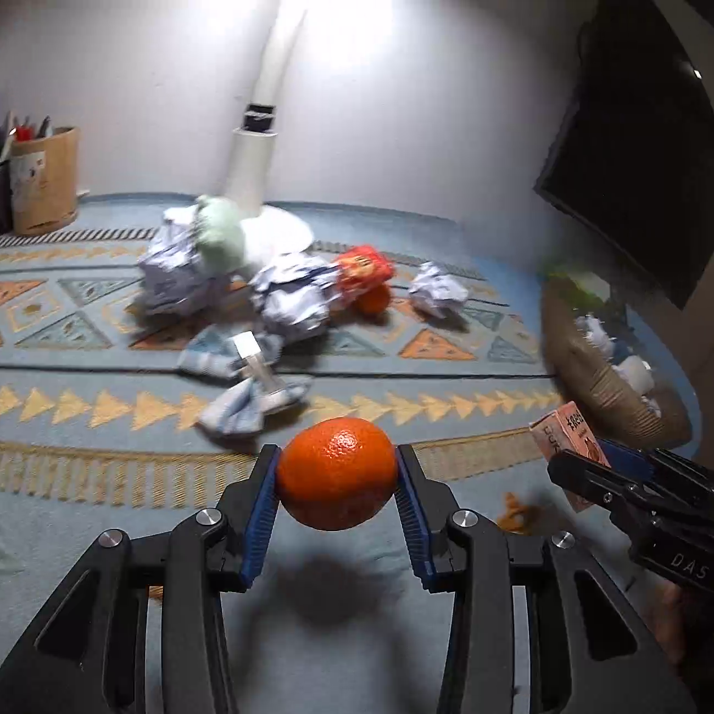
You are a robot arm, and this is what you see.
> Can the hand, opened 2 cm, get around the orange at (x=337, y=469)? True or false?
False.
> Which of the orange at (x=337, y=469) and the green plush at (x=218, y=232) is the camera farther from?
Checking the orange at (x=337, y=469) against the green plush at (x=218, y=232), the farther from the camera turns out to be the green plush.
> How far is the orange at (x=337, y=469) from the green plush at (x=218, y=232)? Round it.
The orange at (x=337, y=469) and the green plush at (x=218, y=232) sit about 16 cm from each other.
